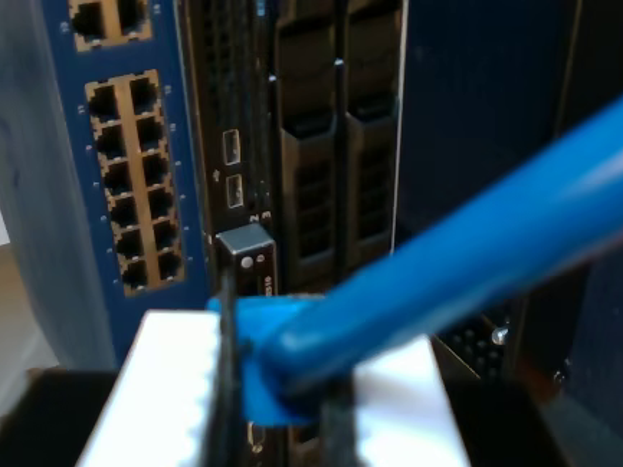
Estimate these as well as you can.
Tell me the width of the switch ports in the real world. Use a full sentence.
Edge to edge, the switch ports spans 26 mm.
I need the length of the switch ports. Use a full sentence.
The actual length of the switch ports is close to 87 mm.
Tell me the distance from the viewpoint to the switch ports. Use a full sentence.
Relative to the camera, the switch ports sits at a depth of 338 mm.
